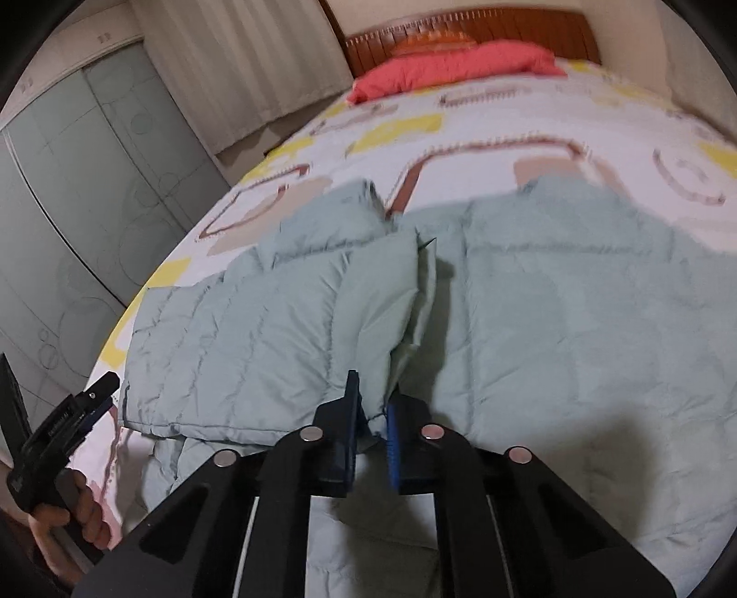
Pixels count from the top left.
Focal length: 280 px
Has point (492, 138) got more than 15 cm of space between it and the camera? Yes
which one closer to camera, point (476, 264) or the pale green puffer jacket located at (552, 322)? The pale green puffer jacket located at (552, 322)
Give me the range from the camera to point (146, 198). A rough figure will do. 137 cm
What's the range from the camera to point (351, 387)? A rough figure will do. 11 cm
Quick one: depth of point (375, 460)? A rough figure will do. 11 cm
